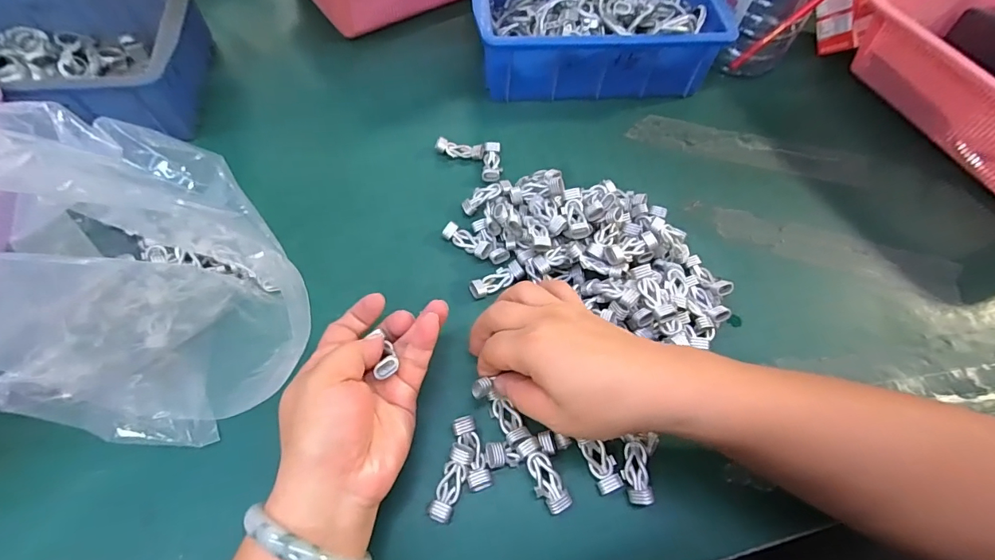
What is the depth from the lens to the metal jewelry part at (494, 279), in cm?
34.9
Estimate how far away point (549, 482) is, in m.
0.276
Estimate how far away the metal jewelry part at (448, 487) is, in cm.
27.8
